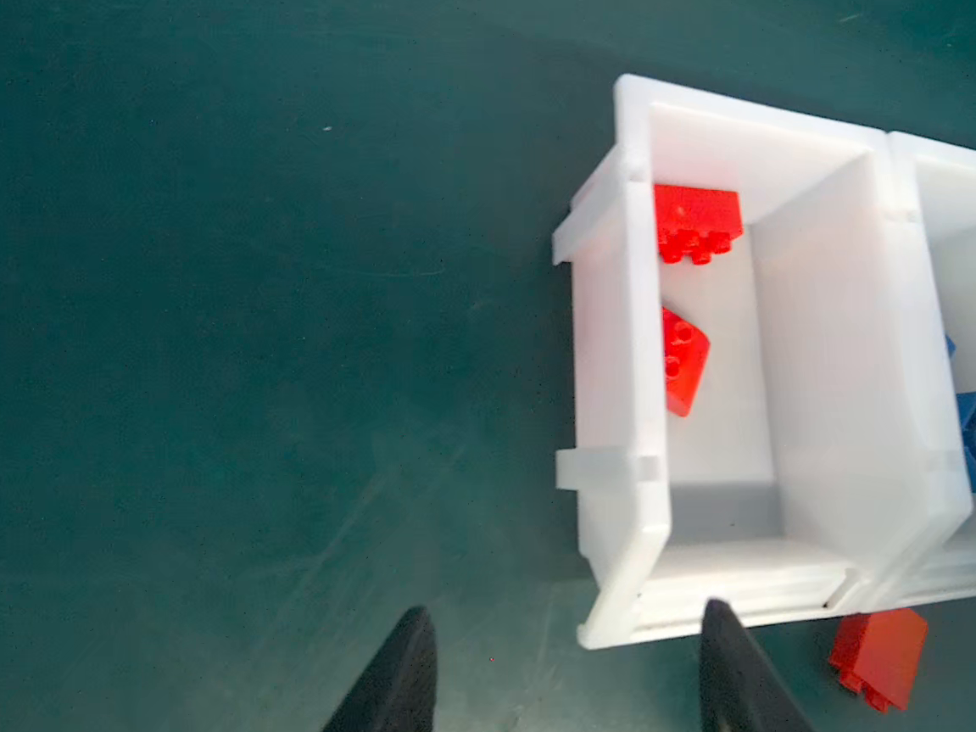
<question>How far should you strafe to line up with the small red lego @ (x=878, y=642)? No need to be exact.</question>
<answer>Something like 0.14 meters right.</answer>
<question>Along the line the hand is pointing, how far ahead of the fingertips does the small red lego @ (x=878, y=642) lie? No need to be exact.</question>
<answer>0.09 meters from the fingertips.</answer>
